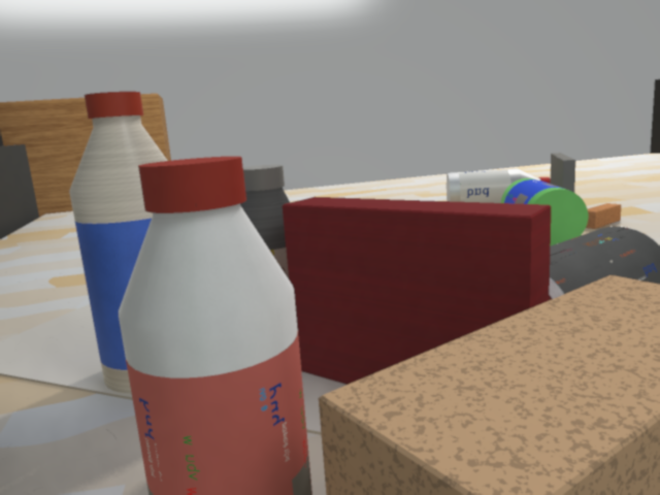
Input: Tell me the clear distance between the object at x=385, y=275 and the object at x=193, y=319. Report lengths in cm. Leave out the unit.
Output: 9
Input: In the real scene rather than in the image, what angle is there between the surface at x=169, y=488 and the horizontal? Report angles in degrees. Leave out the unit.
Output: 90
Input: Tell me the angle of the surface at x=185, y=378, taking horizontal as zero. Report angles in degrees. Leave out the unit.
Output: 88
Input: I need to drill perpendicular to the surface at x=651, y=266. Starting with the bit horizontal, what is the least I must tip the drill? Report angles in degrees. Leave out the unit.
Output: 30
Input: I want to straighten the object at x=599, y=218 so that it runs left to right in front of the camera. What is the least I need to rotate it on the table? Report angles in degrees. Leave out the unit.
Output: 36
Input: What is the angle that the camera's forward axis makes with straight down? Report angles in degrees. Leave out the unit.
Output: 77
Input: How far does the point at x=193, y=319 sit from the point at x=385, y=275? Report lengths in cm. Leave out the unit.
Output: 14
